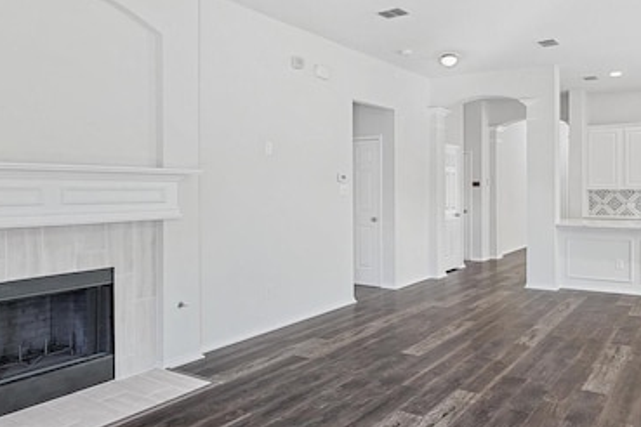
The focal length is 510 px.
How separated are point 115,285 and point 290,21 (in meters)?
2.92

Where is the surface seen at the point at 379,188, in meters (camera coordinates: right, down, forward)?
(0.85, -0.35, 7.03)

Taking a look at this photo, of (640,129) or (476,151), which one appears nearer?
(640,129)

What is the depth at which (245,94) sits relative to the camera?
191 inches

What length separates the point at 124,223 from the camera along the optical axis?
4.09 m

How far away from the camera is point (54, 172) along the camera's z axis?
3.57 meters

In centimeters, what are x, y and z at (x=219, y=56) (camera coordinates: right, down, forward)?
(-85, -138, 462)

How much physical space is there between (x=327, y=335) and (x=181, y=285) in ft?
4.69

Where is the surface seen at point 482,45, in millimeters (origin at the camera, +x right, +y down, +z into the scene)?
(1884, -1945, 5682)

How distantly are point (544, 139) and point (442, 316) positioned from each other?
2907mm

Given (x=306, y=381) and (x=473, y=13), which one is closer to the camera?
(x=306, y=381)

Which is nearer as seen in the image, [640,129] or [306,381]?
[306,381]

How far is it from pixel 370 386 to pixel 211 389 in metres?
1.12

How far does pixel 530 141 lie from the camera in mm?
6639

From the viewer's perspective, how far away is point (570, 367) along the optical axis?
3.83 meters

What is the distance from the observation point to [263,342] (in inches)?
189

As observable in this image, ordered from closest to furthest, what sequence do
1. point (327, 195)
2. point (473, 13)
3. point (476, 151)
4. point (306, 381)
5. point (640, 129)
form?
point (306, 381) < point (473, 13) < point (327, 195) < point (640, 129) < point (476, 151)

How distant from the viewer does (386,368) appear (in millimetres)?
3990

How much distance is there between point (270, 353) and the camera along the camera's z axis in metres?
4.50

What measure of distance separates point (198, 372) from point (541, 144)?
5043 mm

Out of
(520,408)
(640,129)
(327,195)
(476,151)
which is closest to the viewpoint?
(520,408)

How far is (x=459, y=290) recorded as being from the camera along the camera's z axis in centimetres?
671

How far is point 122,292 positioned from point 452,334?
288 centimetres
